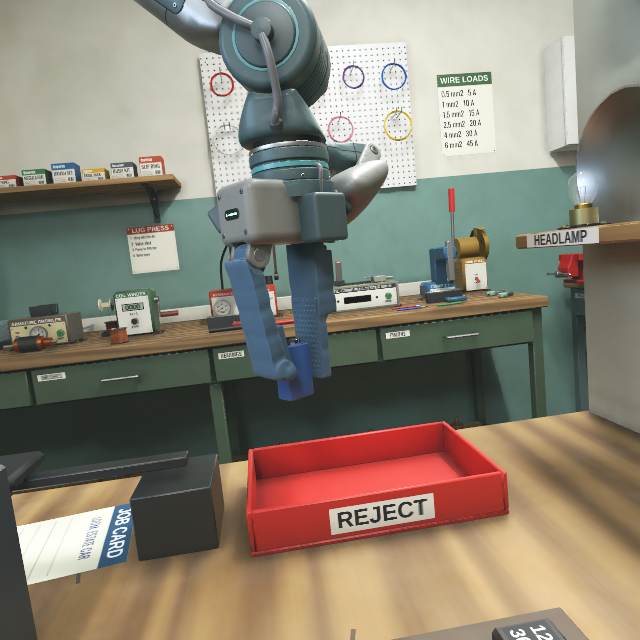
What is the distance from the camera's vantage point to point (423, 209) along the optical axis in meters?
2.346

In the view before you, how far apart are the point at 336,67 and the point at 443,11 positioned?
0.559 m

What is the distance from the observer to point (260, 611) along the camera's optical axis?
0.312 m

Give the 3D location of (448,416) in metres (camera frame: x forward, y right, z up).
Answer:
(2.470, 0.628, -0.471)

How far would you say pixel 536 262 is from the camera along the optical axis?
8.014ft

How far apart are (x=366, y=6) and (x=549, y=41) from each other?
0.869 meters

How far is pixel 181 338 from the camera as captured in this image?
1662 millimetres

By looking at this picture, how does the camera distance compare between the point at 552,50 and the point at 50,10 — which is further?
the point at 552,50

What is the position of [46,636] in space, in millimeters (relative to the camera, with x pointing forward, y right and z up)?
(309, -167, -194)

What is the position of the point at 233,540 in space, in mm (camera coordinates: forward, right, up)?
(397, -68, -173)

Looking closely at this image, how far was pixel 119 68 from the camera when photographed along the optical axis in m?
2.120

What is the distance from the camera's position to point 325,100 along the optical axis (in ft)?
7.261

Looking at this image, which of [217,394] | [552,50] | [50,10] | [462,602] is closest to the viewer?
[462,602]

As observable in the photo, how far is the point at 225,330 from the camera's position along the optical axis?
5.650 ft

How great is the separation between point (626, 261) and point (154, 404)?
211.4 centimetres

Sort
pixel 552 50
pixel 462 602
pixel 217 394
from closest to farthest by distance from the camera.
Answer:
pixel 462 602 → pixel 217 394 → pixel 552 50

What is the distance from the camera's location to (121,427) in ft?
7.471

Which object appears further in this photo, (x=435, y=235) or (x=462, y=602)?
(x=435, y=235)

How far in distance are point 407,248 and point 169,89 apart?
1.249 metres

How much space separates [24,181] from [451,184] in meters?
1.797

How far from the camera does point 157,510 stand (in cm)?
37.7

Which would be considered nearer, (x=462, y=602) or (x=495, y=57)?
(x=462, y=602)

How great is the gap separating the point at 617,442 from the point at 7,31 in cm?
255.4
